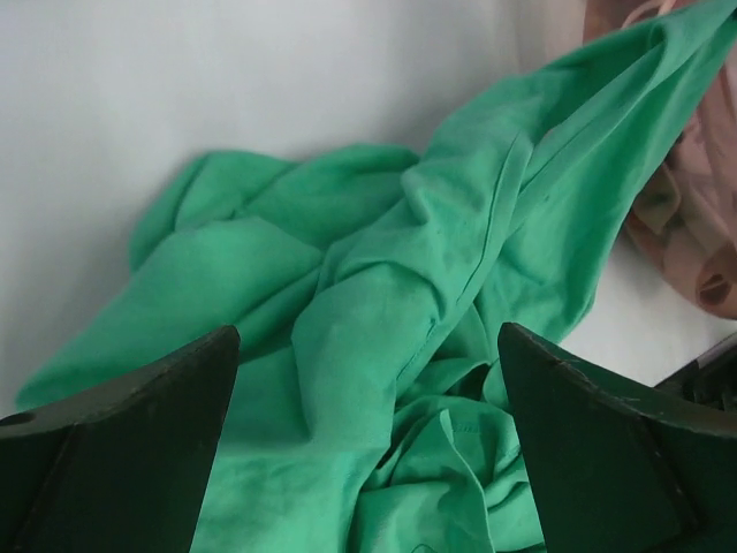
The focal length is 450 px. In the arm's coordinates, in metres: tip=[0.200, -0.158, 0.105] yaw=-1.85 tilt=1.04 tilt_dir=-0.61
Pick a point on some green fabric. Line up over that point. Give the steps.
Green fabric: pixel (366, 267)
Going straight down, the gripper lands at: (315, 329)
Error right in the picture ≈ 0.021 m
Error up in the picture ≈ 0.027 m
Picture right, in the arm's axes = (cos(yaw), sin(yaw)) = (cos(-1.85), sin(-1.85)) = (-0.276, -0.961)
Picture up, in the arm's axes = (-sin(yaw), cos(yaw)) = (0.961, -0.276)
Move = error right · picture right + error up · picture up = 0.021 · (-0.276, -0.961) + 0.027 · (0.961, -0.276) = (0.020, -0.028) m
Goal = tip + move = (0.200, -0.158) + (0.020, -0.028) = (0.220, -0.186) m
Length of the move = √(0.020² + (-0.028)²) = 0.034 m
Lined up to begin with (within 0.02 m)? 0.034 ≥ 0.02, so no
